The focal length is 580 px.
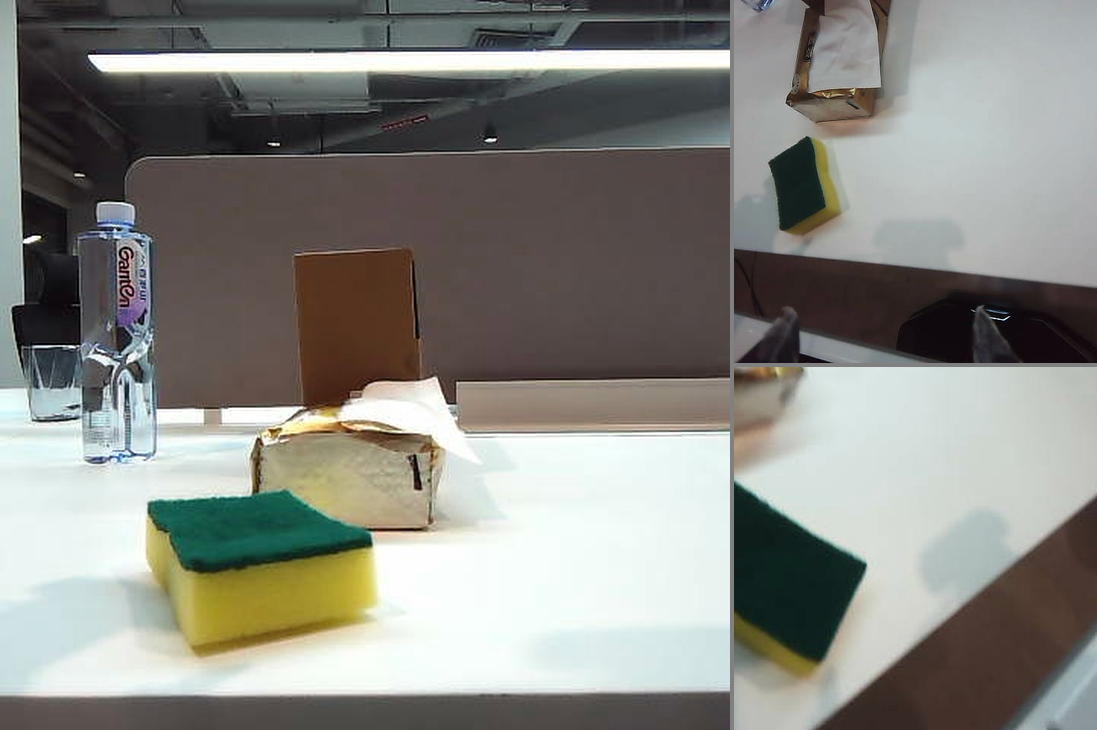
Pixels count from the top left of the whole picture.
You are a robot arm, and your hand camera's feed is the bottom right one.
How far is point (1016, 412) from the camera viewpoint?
0.536 m

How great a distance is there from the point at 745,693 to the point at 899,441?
0.727 ft

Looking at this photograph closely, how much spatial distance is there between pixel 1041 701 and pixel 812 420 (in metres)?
0.252

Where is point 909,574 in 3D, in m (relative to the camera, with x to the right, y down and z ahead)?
(-0.004, 0.017, 0.388)

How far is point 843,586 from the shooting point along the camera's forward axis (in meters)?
0.318

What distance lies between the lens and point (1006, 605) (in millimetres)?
1513

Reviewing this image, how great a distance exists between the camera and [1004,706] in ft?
4.499

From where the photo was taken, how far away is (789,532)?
0.315m

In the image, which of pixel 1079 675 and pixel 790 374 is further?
pixel 1079 675

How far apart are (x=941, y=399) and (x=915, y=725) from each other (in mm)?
884

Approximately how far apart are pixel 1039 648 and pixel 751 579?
4.260 feet

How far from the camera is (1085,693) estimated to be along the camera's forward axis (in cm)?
43.3

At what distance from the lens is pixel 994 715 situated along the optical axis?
1344mm

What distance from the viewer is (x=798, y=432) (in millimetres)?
386

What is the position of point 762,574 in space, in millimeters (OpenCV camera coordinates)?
(-79, 14, 297)

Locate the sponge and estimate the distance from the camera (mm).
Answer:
[757,568], 297 mm

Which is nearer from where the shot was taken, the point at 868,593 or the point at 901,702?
the point at 868,593

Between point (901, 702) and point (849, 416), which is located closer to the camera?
point (849, 416)
